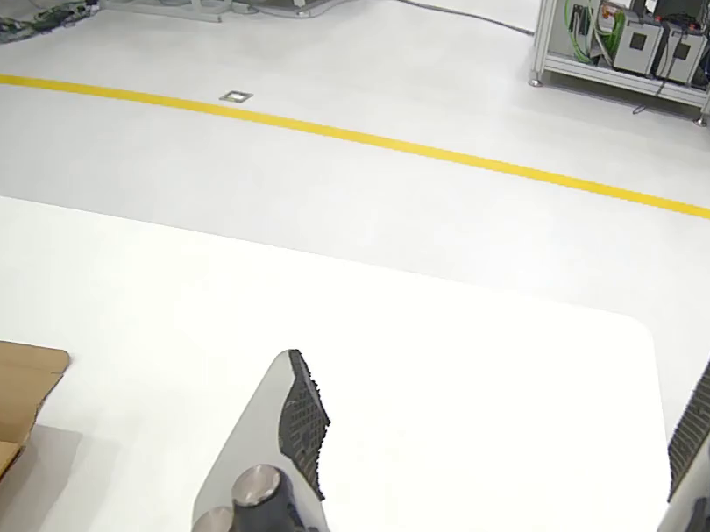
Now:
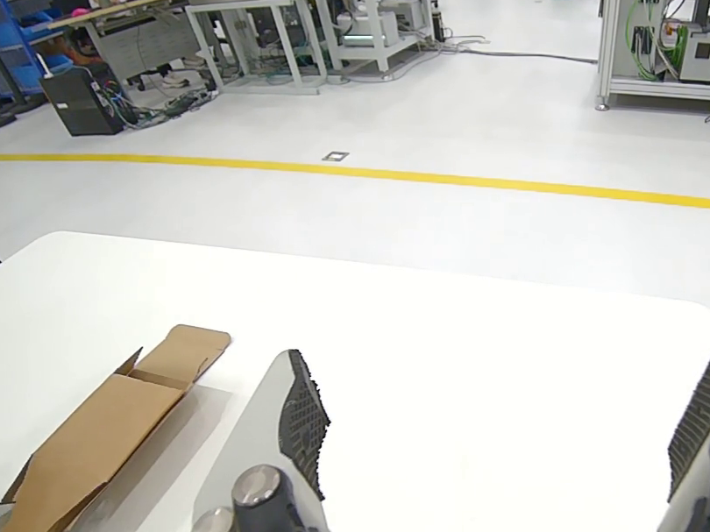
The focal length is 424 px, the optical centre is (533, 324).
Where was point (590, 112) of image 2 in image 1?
[522, 86]
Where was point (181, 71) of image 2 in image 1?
out of view
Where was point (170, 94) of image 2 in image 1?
[41, 4]
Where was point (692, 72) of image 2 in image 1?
[626, 61]
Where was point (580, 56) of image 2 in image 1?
[516, 25]
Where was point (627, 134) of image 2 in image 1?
[558, 115]
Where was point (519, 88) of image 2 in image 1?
[450, 49]
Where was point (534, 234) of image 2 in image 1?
[458, 209]
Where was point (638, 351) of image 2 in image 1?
[568, 358]
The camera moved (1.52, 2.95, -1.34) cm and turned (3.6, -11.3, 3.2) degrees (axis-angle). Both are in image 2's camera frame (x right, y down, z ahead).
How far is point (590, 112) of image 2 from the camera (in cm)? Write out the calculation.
Same point in image 1: (522, 86)
Lens distortion: small
Corrected for the turn = (522, 86) rotated by (-3.6, 11.3, -3.2) degrees = (593, 116)
Shift in y = 116 - 112 = 4 px, too small to triangulate
Depth by eye ≈ 268.8 cm
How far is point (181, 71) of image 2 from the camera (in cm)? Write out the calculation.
Same point in image 1: out of view, so can't triangulate
Depth by eye ≈ 361.3 cm
